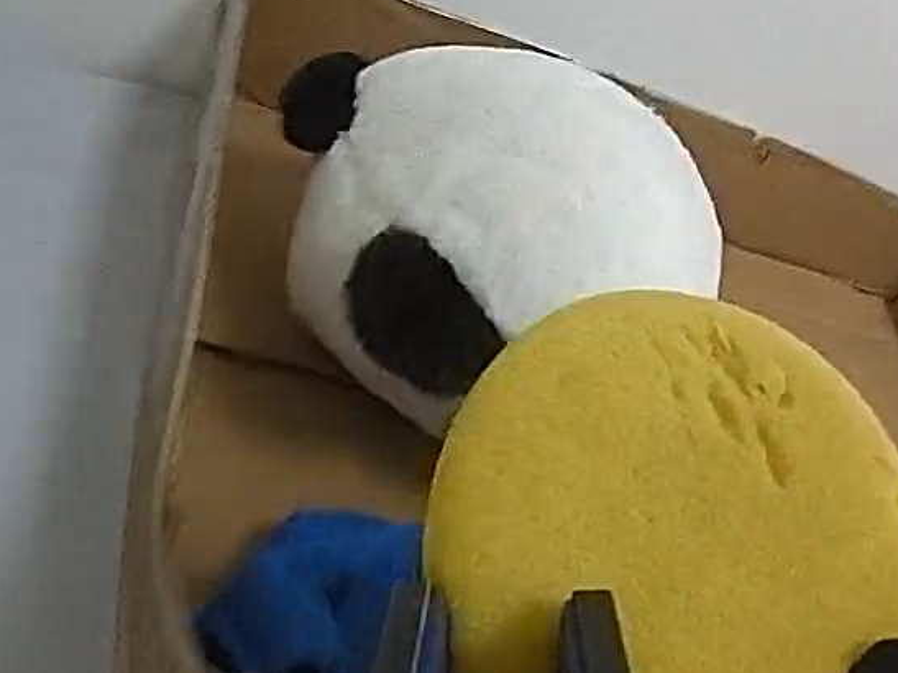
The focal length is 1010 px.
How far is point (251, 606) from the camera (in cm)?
22.8
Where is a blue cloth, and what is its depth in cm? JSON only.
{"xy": [297, 616], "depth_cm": 22.5}
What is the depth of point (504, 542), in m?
0.134
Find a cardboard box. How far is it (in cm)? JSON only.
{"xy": [251, 430], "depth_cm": 33.3}
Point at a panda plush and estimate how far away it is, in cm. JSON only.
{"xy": [480, 194], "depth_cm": 30.3}
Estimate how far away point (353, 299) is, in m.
0.294
